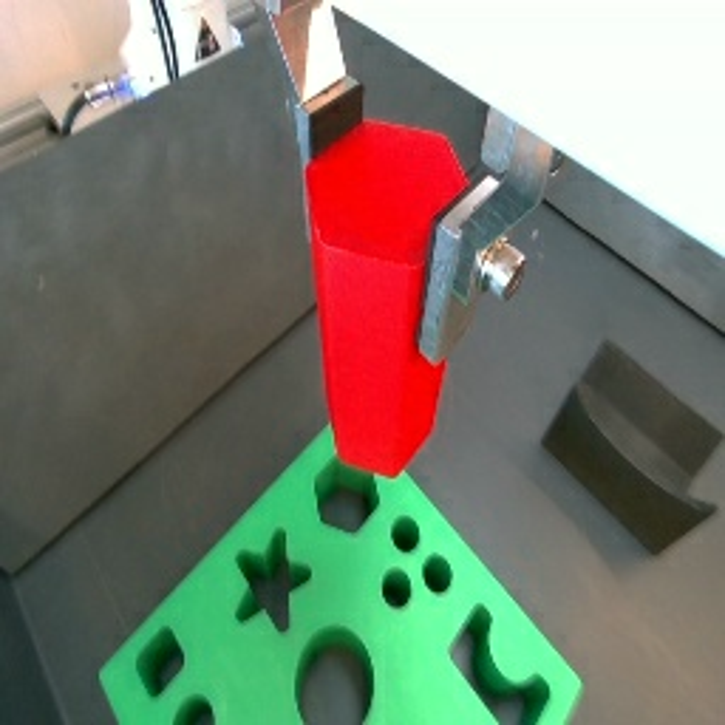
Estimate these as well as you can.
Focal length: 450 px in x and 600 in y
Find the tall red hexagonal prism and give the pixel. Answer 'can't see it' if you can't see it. (369, 312)
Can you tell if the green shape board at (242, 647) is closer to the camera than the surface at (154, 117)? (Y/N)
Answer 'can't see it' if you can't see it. Y.
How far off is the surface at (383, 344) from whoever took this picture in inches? 5.3
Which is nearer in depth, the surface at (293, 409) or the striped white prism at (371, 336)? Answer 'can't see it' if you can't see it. can't see it
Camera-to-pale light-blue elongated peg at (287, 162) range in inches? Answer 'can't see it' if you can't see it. can't see it
